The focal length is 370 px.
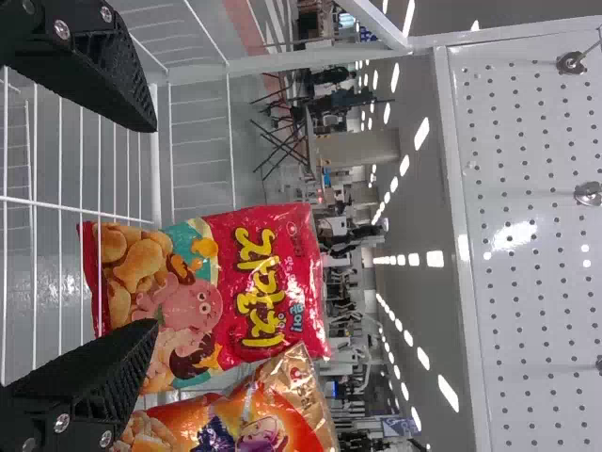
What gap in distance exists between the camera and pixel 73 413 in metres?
0.082

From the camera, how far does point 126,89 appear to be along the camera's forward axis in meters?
0.125

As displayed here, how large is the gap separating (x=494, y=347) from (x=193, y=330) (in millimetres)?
303

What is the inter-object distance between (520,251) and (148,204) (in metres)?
0.418

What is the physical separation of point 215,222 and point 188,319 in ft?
0.325

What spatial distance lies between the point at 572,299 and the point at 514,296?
57mm

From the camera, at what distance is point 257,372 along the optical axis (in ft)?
1.193

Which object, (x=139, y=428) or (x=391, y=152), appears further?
(x=391, y=152)

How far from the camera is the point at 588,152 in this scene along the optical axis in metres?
0.384

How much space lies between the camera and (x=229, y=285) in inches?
14.23

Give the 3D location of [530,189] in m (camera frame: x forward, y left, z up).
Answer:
(0.390, -0.238, 0.036)

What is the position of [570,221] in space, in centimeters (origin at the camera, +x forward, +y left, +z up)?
(38.2, -27.6, 0.2)

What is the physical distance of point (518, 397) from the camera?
37.1 centimetres

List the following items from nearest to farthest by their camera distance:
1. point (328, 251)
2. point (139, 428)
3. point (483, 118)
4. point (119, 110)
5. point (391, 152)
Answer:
point (119, 110) < point (139, 428) < point (483, 118) < point (328, 251) < point (391, 152)

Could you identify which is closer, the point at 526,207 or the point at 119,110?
the point at 119,110

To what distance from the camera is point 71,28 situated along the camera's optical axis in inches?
3.92

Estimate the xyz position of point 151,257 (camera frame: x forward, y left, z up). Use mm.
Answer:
(342, 142, -31)

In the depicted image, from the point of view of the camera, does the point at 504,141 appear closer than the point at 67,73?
No

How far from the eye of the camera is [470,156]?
401 millimetres

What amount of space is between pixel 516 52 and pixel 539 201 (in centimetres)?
16.7

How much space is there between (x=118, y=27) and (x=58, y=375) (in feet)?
0.358

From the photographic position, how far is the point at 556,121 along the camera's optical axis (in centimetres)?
39.1

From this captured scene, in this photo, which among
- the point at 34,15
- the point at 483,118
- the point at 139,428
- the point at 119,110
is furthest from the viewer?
the point at 483,118
